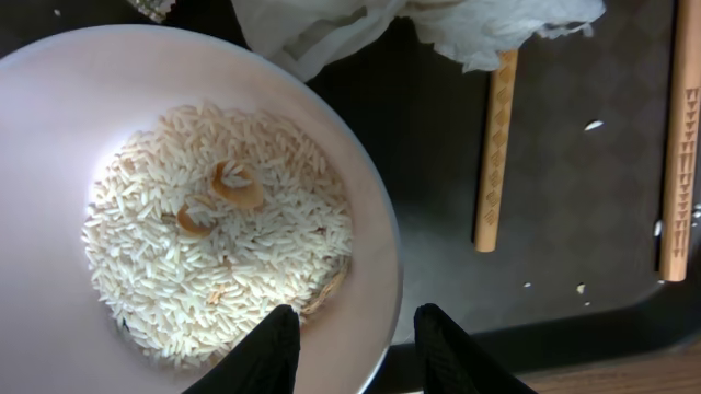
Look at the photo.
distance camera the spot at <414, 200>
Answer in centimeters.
13.2
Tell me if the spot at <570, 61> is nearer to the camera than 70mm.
No
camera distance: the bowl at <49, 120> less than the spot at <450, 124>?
Yes
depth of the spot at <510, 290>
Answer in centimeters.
14.1
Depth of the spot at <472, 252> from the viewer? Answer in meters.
0.137
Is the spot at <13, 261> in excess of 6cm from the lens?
Yes
